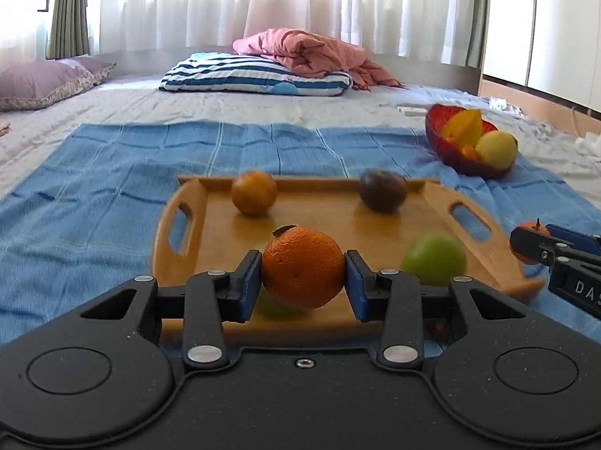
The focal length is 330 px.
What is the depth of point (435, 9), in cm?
164.4
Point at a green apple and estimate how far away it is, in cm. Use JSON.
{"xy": [433, 259], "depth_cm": 25.5}
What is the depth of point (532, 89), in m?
1.283
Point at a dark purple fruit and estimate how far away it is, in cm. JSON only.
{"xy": [382, 191], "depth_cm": 39.7}
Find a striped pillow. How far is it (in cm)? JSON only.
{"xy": [252, 76], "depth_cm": 113.2}
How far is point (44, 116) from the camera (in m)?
0.782
